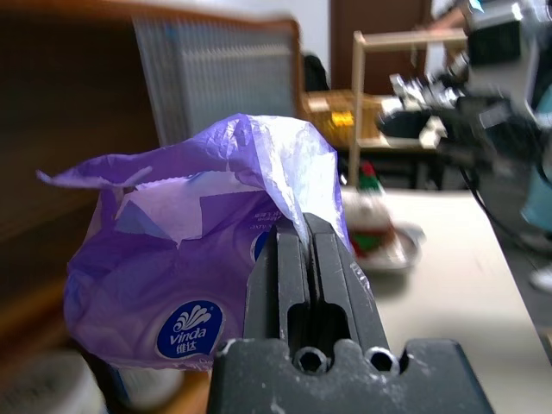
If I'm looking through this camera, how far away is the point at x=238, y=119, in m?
About 0.111 meters from the camera.

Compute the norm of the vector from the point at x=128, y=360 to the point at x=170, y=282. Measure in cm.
3.5 centimeters

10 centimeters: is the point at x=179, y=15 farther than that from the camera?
Yep

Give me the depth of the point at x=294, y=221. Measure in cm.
It's 8.6 centimeters away.

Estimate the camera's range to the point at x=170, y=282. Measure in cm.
The depth is 12.7 centimeters.

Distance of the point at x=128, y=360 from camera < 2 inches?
Nope

